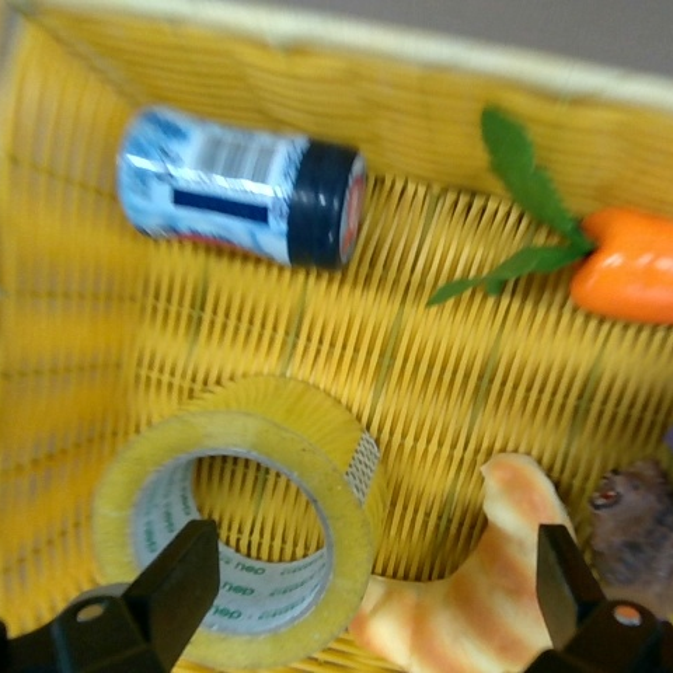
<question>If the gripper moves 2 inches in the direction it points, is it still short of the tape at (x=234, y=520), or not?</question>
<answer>Yes</answer>
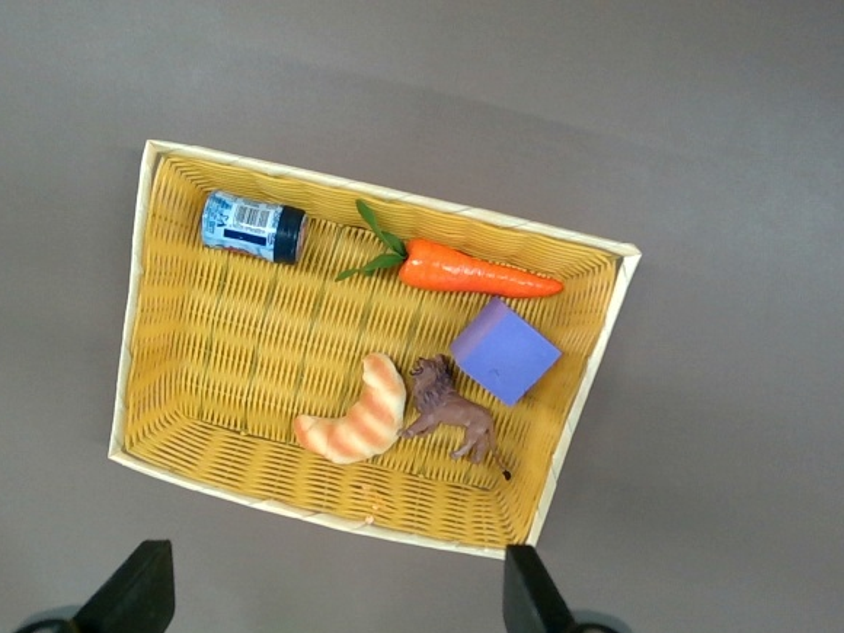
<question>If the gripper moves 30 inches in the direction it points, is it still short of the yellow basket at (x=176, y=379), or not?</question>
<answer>No</answer>
